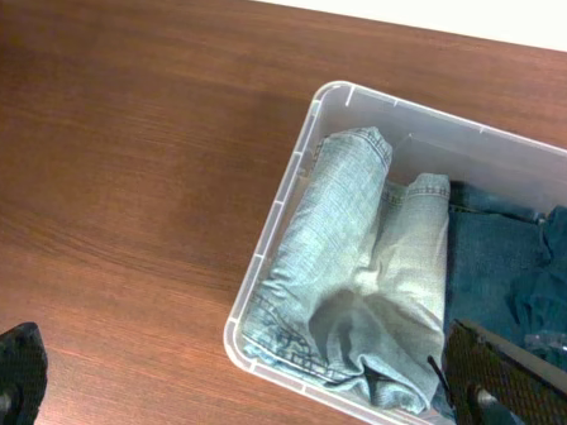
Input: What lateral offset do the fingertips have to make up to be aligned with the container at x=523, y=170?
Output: Right by 10.6 inches.
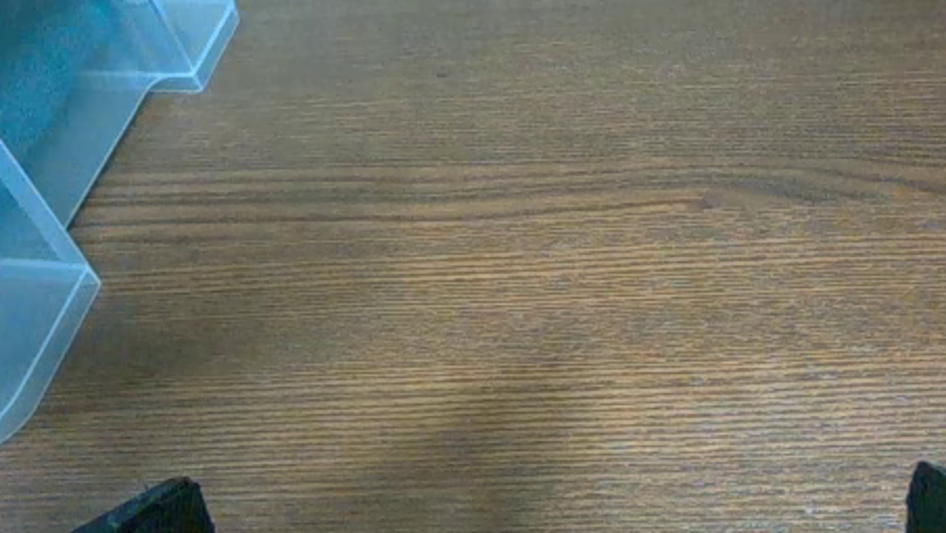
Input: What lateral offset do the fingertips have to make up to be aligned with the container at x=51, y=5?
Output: Left by 7.1 inches.
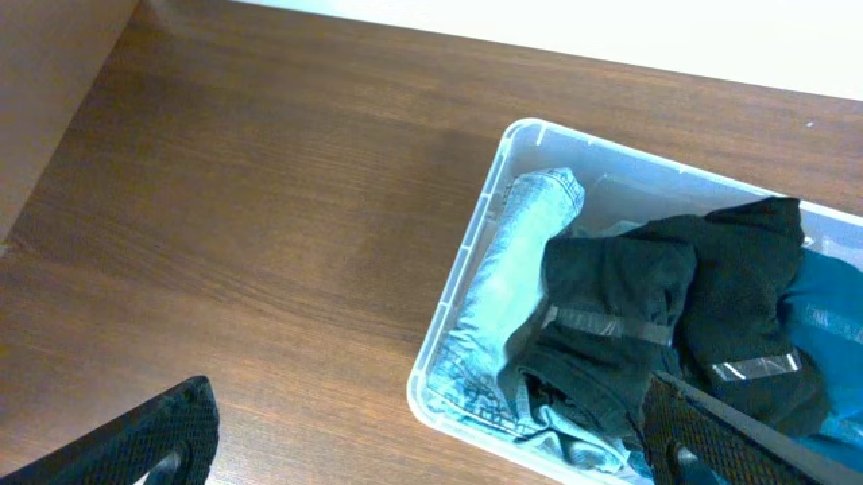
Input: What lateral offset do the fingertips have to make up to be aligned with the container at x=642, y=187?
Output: Right by 7.7 inches.
